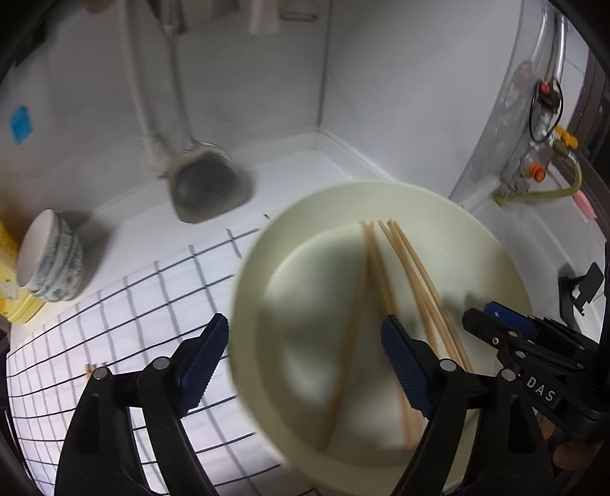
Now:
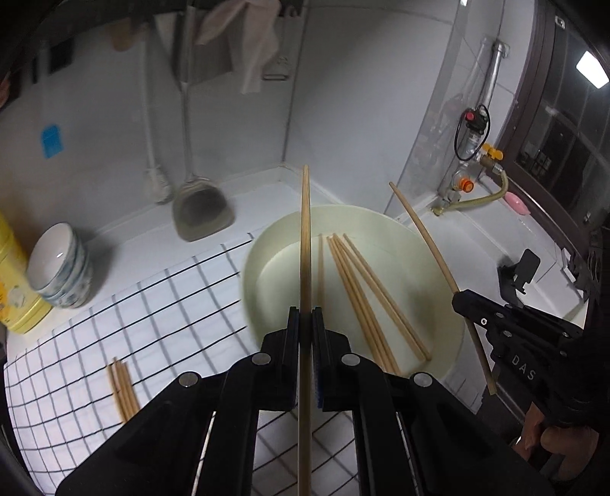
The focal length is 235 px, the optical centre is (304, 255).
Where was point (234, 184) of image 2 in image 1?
[254, 151]
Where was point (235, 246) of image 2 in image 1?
[245, 233]
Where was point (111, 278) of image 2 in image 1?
[103, 267]
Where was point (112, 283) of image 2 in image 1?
[103, 275]
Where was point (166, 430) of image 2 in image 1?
on the gripper
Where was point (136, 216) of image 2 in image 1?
[133, 194]
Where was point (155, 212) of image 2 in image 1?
[156, 187]
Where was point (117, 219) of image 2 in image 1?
[112, 199]
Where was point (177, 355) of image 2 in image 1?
hidden
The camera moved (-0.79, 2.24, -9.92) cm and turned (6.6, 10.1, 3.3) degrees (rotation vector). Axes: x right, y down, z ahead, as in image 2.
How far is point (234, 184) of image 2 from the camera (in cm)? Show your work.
Same point in image 1: (254, 151)
Lens distortion: too large to triangulate
Depth ≈ 44.4 cm
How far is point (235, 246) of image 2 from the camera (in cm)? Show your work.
Same point in image 1: (245, 233)
Lens distortion: small
Without the rotation = (245, 233) rotated by (-6.6, -10.1, -3.3) degrees = (198, 265)
Disparity in x = 198 − 235 = -37 px
Pixels from centre = 198 − 304 = -106 px
Depth = (focal length × move right − pixels from centre × move ahead) ÷ disparity = (235 × (-0.79) − (-106) × (-9.92)) ÷ (-37) = (-185.65 − 1051.52) ÷ (-37) = -1237.17 ÷ (-37) = 33.4 cm
